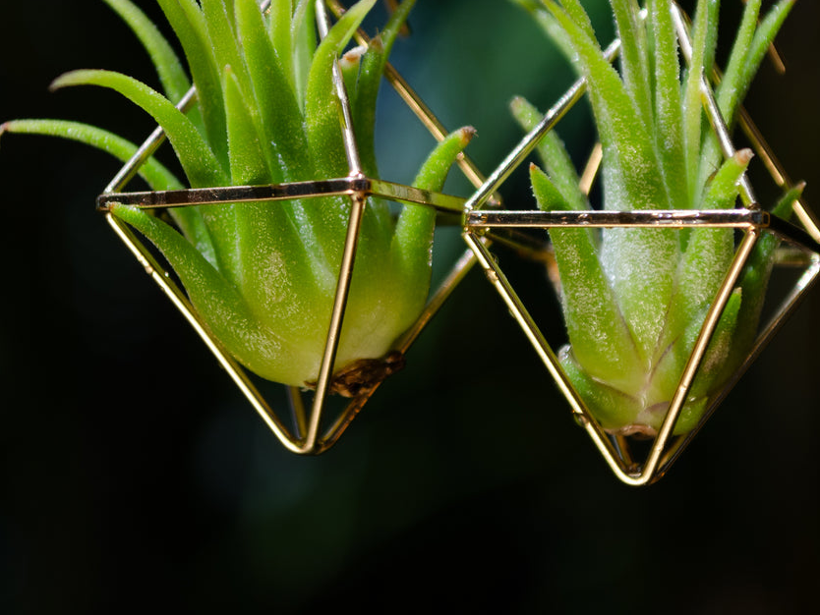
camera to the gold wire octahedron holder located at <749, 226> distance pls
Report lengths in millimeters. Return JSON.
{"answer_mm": 92}

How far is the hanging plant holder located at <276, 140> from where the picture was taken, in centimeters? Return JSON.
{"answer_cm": 10.6}

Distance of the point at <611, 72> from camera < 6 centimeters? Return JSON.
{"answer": false}

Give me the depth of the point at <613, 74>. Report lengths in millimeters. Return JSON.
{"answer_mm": 102}

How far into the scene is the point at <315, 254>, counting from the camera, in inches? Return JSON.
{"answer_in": 4.1}

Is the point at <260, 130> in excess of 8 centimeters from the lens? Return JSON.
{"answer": true}

